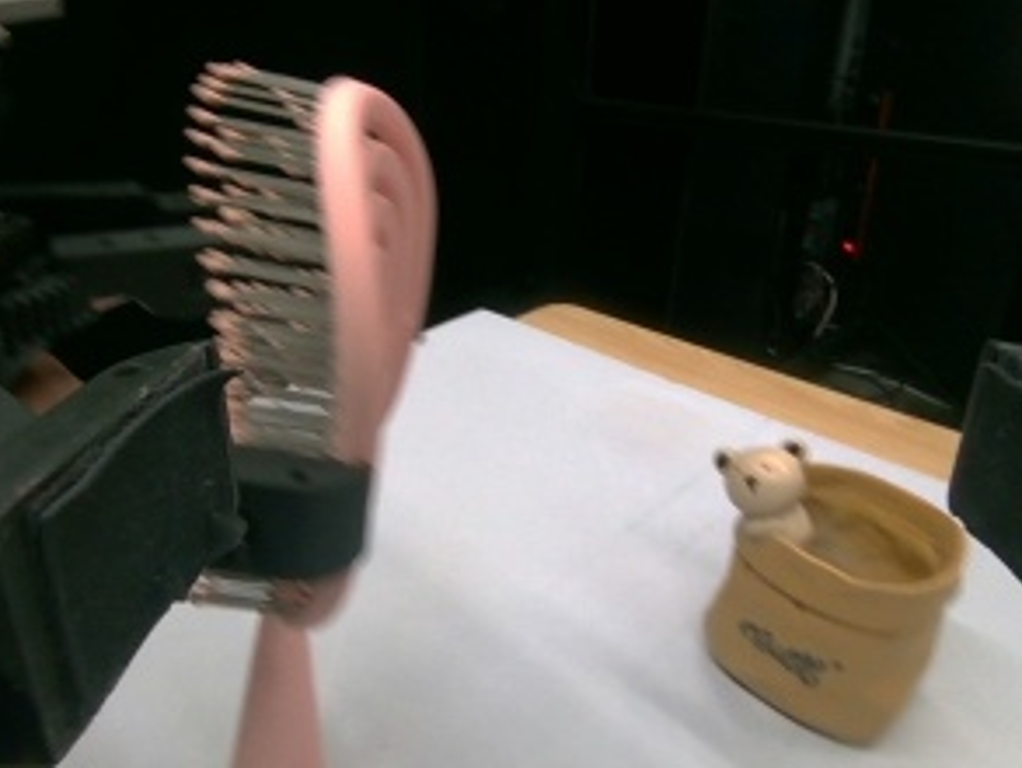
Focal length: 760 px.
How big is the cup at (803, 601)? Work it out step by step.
True size: about 9.5 cm
Edges: (761, 696), (860, 473)
Apparent size = sqrt((860 - 761)^2 + (696 - 473)^2) = 244 px
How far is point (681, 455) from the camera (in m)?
0.45
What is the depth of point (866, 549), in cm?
29.5
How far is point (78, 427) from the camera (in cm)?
6.8
